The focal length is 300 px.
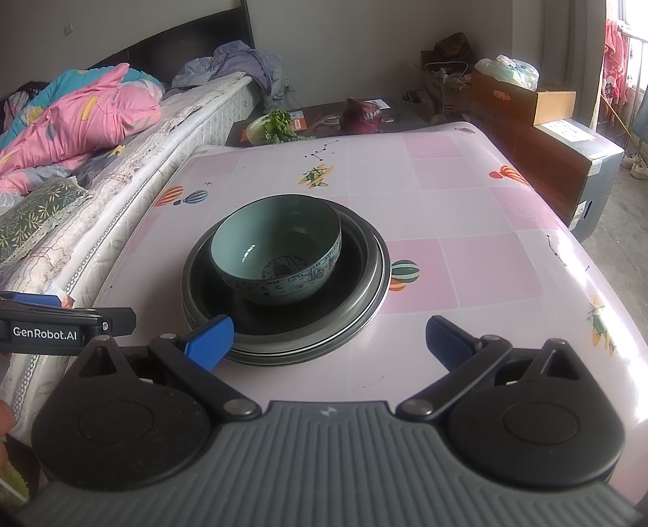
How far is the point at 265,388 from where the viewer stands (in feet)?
0.749

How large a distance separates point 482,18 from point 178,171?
1.695 meters

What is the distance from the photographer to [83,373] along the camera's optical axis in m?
0.056

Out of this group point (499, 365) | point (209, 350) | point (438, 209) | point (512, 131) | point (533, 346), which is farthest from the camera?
point (512, 131)

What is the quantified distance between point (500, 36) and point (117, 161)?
5.605ft

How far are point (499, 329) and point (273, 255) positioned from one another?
0.232 meters

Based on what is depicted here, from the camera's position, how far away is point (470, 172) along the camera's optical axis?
43.2 cm

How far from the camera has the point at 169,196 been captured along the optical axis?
49.6cm

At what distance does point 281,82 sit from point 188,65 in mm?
558

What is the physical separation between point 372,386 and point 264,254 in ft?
0.537

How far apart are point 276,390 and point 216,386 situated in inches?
7.36

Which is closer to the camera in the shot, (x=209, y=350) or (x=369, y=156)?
(x=209, y=350)

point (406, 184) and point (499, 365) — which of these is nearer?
point (499, 365)

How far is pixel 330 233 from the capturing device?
0.266m

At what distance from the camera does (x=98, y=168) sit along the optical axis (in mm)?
579

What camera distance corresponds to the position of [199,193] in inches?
19.11

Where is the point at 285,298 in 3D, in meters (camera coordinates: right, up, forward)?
(-0.033, -0.039, 0.231)

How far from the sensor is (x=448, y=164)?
1.502 feet

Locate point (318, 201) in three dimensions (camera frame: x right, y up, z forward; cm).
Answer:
(-0.9, 4.4, 28.5)

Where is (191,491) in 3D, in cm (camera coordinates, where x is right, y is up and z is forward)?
(-2.1, -3.7, 3.1)

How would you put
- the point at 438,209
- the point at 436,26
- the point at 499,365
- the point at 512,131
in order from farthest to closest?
the point at 436,26 > the point at 512,131 > the point at 438,209 > the point at 499,365

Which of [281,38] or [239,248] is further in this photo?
[281,38]

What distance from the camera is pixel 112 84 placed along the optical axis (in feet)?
2.293
